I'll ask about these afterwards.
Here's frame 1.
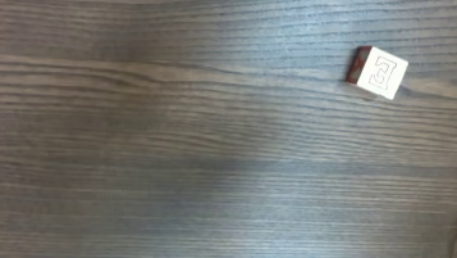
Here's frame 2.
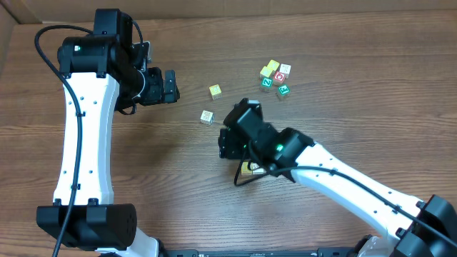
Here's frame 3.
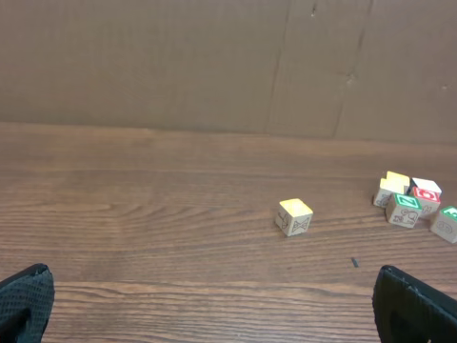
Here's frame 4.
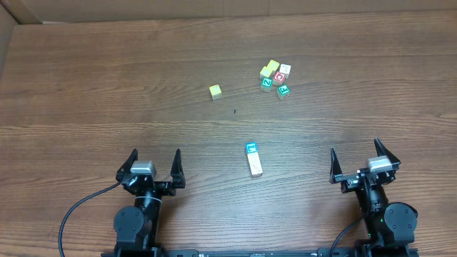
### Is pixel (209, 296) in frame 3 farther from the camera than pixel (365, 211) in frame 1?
no

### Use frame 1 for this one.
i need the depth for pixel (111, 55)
0.321 m

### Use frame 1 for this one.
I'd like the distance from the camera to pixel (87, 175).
0.338 m

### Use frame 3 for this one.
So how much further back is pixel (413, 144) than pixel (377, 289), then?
0.582 m

